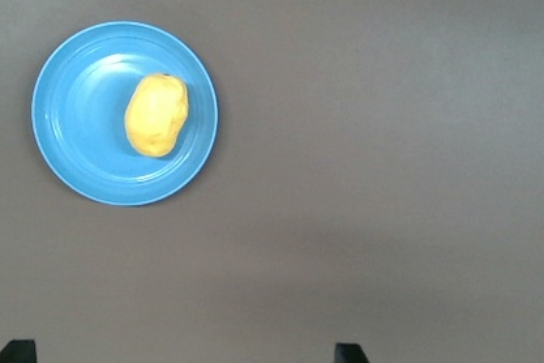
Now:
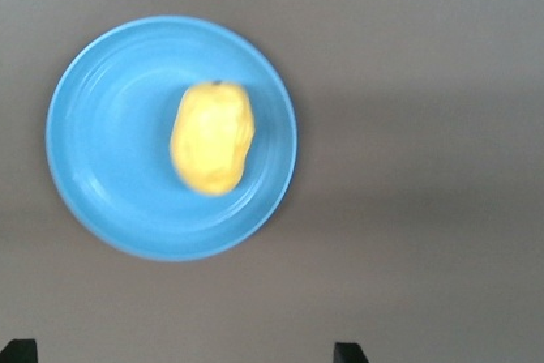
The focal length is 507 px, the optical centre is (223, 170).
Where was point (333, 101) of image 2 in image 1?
[247, 105]
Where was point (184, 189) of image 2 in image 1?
[131, 154]
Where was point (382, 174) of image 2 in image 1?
[278, 164]
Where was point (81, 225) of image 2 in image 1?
[44, 174]
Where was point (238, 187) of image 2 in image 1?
[170, 154]
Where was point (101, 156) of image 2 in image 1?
[70, 120]
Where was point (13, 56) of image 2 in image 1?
[16, 36]
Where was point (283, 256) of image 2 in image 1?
[198, 220]
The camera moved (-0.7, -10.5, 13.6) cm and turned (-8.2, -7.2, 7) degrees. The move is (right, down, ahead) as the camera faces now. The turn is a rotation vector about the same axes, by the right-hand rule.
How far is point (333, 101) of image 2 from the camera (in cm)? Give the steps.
Match in image 1: (247, 105)
Lens distortion: small
With the camera's turn undone = (247, 105) rotated by (8.2, 7.2, -7) degrees = (300, 21)
Disparity in y = 21 - 101 = -80 px
Pixels from centre = 21 - 170 = -149 px
Depth = (focal length · move down - pixels from centre · move ahead) / disparity = (507 · (-10.5) - (-149) · 13.6) / (-80) = (-5323.5 - (-2026.4)) / (-80) = -3297.1 / (-80) = 41.2 cm
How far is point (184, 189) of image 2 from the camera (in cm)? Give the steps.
Match in image 1: (131, 154)
Lens distortion: small
With the camera's turn undone = (131, 154) rotated by (8.2, 7.2, -7) degrees = (189, 89)
Disparity in y = 89 - 189 = -100 px
Pixels from centre = 89 - 170 = -81 px
Depth = (focal length · move down - pixels from centre · move ahead) / disparity = (507 · (-10.5) - (-81) · 13.6) / (-100) = (-5323.5 - (-1101.6)) / (-100) = -4221.9 / (-100) = 42.2 cm
